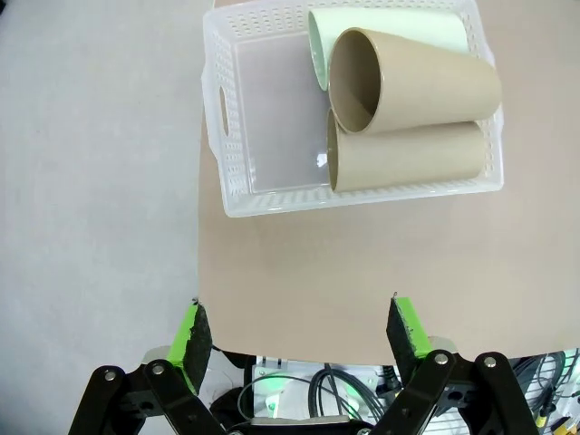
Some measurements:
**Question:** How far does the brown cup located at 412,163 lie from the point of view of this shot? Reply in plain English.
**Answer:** From where the picture was taken, the brown cup located at 412,163 is about 28.5 cm away.

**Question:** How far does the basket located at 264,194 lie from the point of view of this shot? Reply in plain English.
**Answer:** From where the picture was taken, the basket located at 264,194 is about 38.5 cm away.

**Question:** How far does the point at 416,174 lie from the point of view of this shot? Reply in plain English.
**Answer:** From where the picture was taken, the point at 416,174 is about 29.1 cm away.

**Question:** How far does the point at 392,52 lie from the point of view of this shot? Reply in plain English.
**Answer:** From where the picture was taken, the point at 392,52 is about 20.8 cm away.

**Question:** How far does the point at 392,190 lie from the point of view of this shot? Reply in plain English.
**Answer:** From where the picture was taken, the point at 392,190 is about 30.2 cm away.

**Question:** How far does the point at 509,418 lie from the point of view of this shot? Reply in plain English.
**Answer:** From where the picture was taken, the point at 509,418 is about 6.4 cm away.

